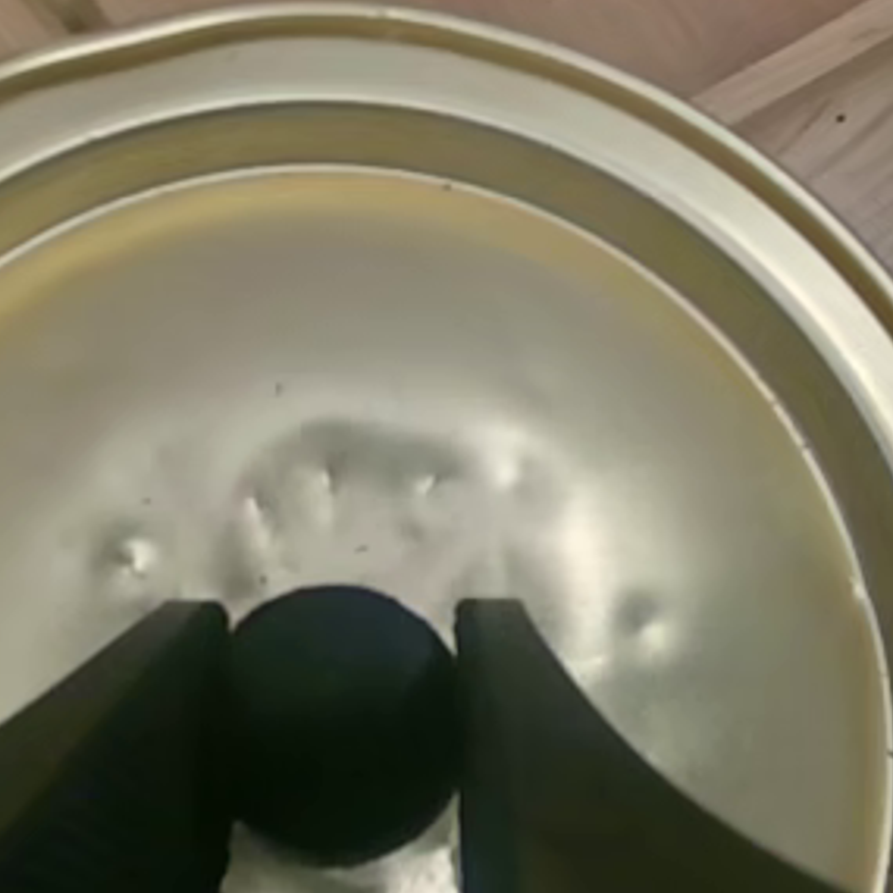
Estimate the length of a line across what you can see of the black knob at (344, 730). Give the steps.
Physical size ≈ 2.6 cm
Opposite edges: (344, 587), (344, 863)
Size in the image = 863 − 587 = 276 px
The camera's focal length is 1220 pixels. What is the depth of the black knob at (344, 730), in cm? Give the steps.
Depth = focal length × physical size / size in the image = 1220 × 2.6 / 276 = 11.5 cm
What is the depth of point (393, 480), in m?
0.14
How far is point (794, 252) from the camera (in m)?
0.16
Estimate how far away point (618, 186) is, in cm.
15.6
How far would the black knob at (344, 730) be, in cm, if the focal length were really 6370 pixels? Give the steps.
Depth = focal length × physical size / size in the image = 6370 × 2.6 / 276 = 60.0 cm
